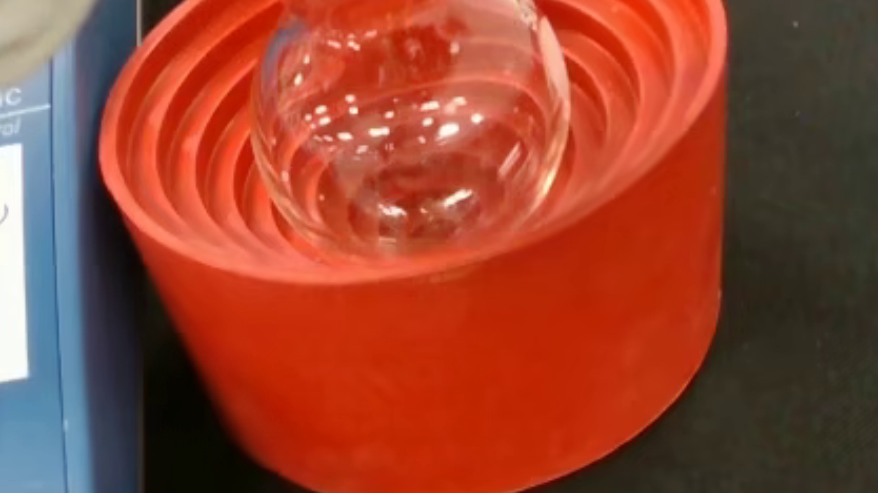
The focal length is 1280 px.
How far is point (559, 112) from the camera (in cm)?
19.4
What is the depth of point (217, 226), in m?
0.196
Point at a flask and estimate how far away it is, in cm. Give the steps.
Pixel: (411, 97)
Edges: (253, 93), (567, 93)
Size in pixels = 567 − 253 = 314 px
Actual size ≈ 4.7 cm
Depth = focal length × actual size / size in pixels = 1280 × 4.7 / 314 = 19.2 cm
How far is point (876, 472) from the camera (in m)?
0.189
